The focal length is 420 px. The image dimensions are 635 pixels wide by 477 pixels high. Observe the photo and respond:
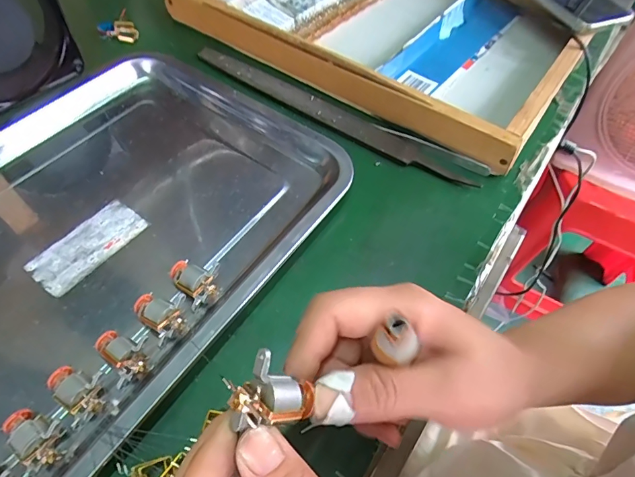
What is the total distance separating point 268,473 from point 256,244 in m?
0.20

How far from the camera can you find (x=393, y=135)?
1.226 ft

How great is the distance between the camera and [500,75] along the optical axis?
0.46 m

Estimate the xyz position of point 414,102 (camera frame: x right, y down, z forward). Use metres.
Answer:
(0.084, -0.117, 0.359)

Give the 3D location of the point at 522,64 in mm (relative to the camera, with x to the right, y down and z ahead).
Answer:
(226, -192, 458)

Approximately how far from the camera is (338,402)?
0.15 meters

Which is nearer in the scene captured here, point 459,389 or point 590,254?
point 459,389

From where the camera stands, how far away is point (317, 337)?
16.8cm

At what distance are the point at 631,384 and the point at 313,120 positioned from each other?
1.022 ft

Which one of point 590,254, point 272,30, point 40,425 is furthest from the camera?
point 590,254

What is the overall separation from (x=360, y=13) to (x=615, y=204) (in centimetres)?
61.2

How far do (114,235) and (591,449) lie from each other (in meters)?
0.41

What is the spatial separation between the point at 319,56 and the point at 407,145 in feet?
0.39

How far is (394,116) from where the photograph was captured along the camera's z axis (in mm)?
379

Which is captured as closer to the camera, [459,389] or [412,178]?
[459,389]

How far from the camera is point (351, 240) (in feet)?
1.03

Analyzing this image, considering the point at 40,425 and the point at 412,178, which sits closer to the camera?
the point at 40,425

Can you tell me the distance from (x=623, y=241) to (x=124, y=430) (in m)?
0.90

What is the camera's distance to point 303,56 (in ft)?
1.30

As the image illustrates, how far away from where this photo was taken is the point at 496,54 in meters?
0.46

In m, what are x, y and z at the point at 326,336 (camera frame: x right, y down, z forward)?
(0.004, 0.039, 0.168)

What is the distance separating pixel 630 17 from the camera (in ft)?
1.44

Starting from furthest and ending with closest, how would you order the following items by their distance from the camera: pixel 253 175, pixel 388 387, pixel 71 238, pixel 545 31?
pixel 545 31 → pixel 253 175 → pixel 71 238 → pixel 388 387
